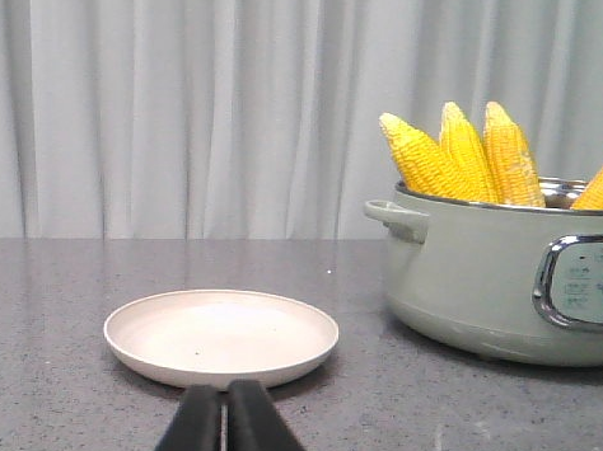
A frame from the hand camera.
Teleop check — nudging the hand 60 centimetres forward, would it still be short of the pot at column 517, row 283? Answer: no
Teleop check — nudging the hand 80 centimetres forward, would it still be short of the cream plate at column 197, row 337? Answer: no
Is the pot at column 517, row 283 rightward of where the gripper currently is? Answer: yes
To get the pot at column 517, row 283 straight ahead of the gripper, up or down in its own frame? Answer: In the gripper's frame, the vertical direction toward the pot at column 517, row 283 is down.
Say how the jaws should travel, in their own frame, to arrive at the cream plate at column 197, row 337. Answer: You'd move 0.7 inches to the left, 7.4 inches down and 15.2 inches forward.
